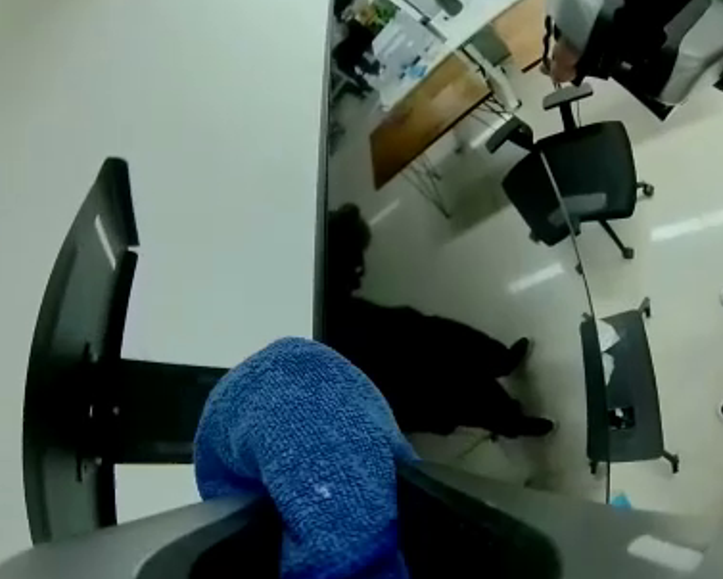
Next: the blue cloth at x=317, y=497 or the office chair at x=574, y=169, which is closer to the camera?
The blue cloth is nearer the lens.
